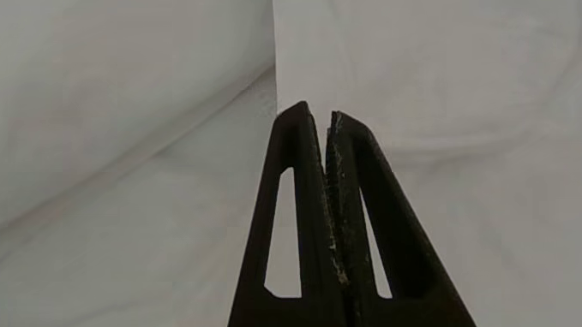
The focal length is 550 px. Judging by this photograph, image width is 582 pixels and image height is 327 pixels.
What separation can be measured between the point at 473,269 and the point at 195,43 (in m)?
0.225

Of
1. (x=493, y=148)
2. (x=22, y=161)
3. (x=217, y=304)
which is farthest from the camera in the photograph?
(x=493, y=148)

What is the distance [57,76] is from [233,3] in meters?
0.117

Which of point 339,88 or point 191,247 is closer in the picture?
point 339,88

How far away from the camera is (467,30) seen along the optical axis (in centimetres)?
34.1

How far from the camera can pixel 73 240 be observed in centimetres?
37.8

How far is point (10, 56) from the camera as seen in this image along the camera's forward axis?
0.298m

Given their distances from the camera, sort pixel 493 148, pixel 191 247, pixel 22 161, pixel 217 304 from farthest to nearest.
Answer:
pixel 493 148
pixel 191 247
pixel 217 304
pixel 22 161

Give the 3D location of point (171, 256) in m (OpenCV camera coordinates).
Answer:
(-0.080, 0.062, 0.366)

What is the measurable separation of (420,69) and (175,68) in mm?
150

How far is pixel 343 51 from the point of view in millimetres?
318

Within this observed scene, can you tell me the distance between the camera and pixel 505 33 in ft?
1.146

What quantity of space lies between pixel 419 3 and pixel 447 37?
27 millimetres

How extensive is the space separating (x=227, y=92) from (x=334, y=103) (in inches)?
3.83

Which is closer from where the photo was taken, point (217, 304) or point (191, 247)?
point (217, 304)

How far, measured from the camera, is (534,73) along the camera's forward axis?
1.173ft

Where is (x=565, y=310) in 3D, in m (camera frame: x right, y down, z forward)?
(0.164, 0.088, 0.332)

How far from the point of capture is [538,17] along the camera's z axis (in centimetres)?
35.6

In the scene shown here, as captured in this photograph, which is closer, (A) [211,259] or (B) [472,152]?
(A) [211,259]

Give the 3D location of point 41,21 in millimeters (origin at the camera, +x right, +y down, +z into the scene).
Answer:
(-139, -79, 302)

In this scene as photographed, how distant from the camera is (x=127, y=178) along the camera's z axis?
409mm

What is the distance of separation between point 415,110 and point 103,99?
0.187m

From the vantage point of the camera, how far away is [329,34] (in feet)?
1.038
